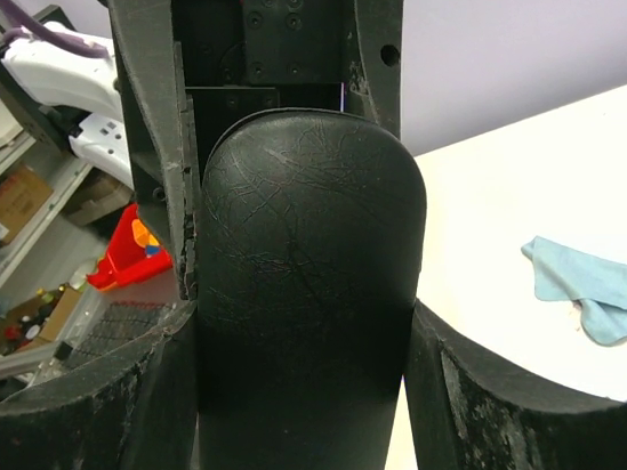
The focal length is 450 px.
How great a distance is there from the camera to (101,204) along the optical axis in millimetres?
2622

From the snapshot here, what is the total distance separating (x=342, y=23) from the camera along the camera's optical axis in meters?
0.18

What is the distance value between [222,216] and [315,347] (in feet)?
0.14

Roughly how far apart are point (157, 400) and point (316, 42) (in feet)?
0.48

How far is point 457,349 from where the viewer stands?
0.10m

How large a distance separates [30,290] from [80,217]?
1.973 ft

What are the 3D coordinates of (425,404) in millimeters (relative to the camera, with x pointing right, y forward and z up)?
(27, 107, -41)

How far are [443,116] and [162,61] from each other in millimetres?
618

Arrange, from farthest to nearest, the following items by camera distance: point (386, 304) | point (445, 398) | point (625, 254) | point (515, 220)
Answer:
point (515, 220)
point (625, 254)
point (386, 304)
point (445, 398)

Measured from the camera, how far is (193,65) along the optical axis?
0.18m

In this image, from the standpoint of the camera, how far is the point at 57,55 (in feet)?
1.24

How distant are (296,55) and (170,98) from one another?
0.06m

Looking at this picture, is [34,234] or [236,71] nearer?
[236,71]

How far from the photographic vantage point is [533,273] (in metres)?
0.45

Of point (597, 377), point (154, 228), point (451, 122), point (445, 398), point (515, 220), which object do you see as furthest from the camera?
point (451, 122)

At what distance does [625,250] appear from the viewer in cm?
41.6

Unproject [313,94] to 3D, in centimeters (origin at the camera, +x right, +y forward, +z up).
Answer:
(0.0, 19.2, 6.0)

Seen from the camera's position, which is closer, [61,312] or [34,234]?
[61,312]

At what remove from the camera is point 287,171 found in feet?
0.36

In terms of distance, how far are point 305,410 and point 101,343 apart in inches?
28.69

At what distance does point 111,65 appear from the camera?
351 millimetres

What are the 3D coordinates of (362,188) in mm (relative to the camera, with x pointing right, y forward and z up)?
(12, 112, 11)

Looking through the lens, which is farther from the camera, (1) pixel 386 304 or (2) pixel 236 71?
(2) pixel 236 71
